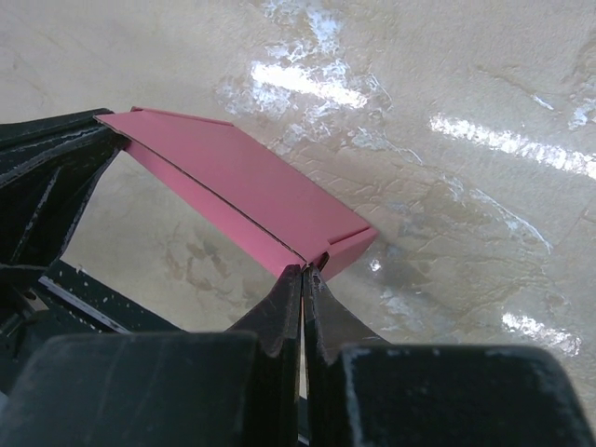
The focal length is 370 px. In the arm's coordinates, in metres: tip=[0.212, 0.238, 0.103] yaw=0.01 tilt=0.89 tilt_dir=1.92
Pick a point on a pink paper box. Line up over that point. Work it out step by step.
Pink paper box: at (277, 216)
Where the gripper would land: (336, 259)
Offset right in the picture ≈ -0.016 m
Offset up in the picture ≈ 0.022 m
Picture right, in the arm's axes = (cos(yaw), sin(yaw)) = (cos(0.01), sin(0.01)) = (1.000, 0.010)
Picture up, in the arm's axes = (-sin(yaw), cos(yaw)) = (-0.010, 1.000)
Move = offset right × picture right + offset up × picture up = -0.016 × (1.000, 0.010) + 0.022 × (-0.010, 1.000) = (-0.016, 0.022) m
Target = tip + move = (0.212, 0.238) + (-0.016, 0.022) = (0.196, 0.260) m
Distance to move = √((-0.016)² + 0.022²) = 0.027 m
Lined up before moving (within 0.02 m)? 0.027 ≥ 0.02, so no
